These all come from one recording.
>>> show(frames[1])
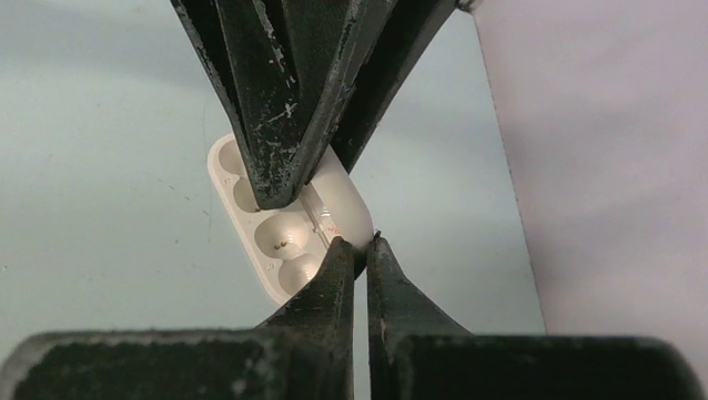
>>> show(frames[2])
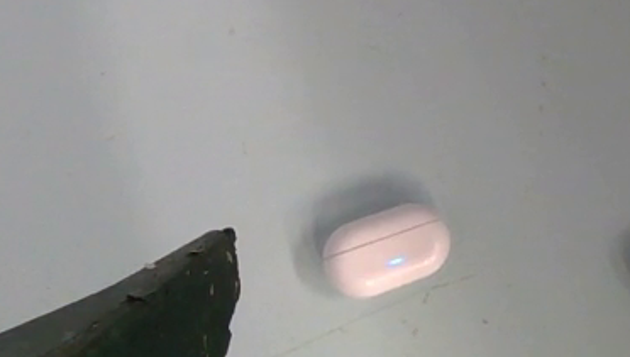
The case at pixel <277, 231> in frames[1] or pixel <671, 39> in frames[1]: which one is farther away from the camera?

pixel <671, 39> in frames[1]

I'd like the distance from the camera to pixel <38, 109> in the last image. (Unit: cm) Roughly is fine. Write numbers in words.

forty-two centimetres

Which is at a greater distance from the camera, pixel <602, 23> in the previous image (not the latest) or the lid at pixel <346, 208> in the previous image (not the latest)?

pixel <602, 23> in the previous image (not the latest)

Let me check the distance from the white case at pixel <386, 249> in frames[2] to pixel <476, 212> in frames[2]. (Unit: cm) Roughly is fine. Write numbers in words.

six centimetres

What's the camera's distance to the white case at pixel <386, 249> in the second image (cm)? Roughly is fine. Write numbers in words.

thirty-eight centimetres

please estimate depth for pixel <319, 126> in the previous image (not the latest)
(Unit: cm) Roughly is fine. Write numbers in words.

thirteen centimetres

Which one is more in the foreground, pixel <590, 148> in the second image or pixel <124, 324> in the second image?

pixel <124, 324> in the second image

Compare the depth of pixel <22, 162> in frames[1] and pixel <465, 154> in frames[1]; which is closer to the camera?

pixel <22, 162> in frames[1]

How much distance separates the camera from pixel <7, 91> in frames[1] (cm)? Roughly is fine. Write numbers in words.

thirty-six centimetres

